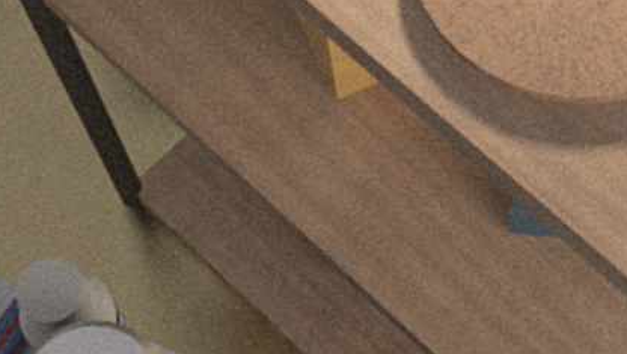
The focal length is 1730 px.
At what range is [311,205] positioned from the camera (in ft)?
2.613

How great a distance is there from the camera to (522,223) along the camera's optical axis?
76.9 cm

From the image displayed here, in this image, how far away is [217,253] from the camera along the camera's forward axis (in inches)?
42.55

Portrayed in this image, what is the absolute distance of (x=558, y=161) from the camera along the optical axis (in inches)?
19.83

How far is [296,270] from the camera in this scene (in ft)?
3.518

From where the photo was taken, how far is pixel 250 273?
107.4 centimetres

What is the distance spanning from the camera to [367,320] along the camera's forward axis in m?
1.056

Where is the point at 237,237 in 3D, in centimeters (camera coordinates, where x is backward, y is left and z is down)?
(-108.4, 4.7, 3.8)

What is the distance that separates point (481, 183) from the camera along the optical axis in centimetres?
79.4

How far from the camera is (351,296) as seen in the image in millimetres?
1063
